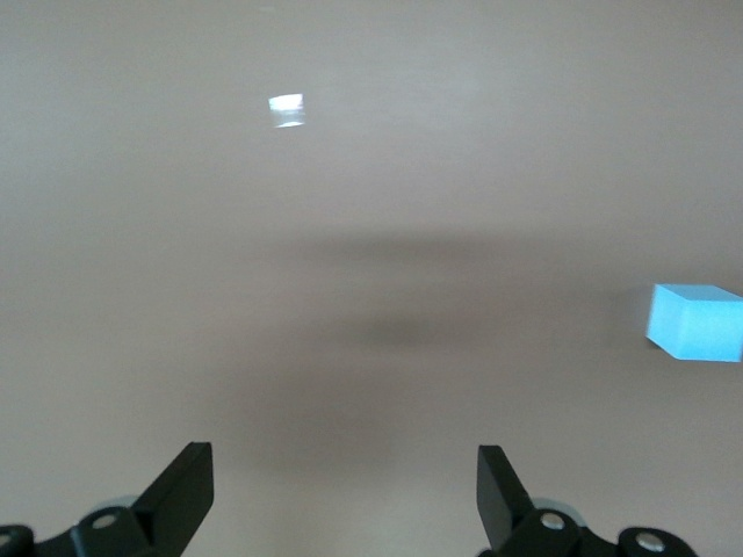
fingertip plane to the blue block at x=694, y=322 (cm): 27
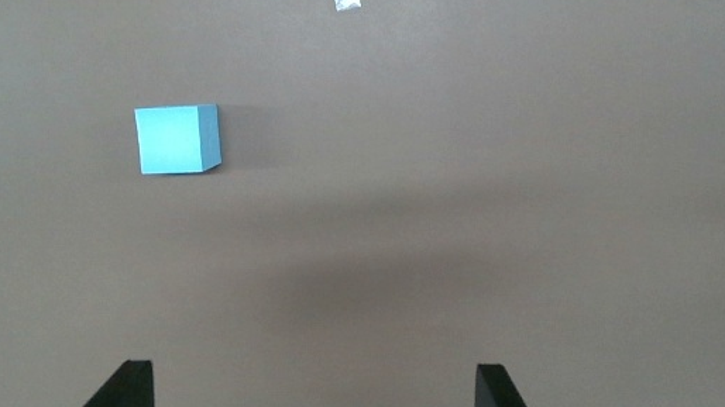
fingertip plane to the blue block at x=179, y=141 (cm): 34
